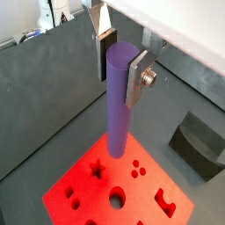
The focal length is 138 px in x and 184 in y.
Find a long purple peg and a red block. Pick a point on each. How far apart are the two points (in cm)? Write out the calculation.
Long purple peg: at (119, 97), depth ≈ 15.0 cm
Red block: at (89, 189), depth ≈ 29.3 cm
Gap in the image plane ≈ 14.5 cm
Depth gap = 29.3 − 15.0 = 14.3 cm
Distance = √(gap in the image plane² + depth gap²) = √(14.5² + 14.3²) = 20.4 cm
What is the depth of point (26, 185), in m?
0.340
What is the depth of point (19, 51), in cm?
35.8
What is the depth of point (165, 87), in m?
0.524
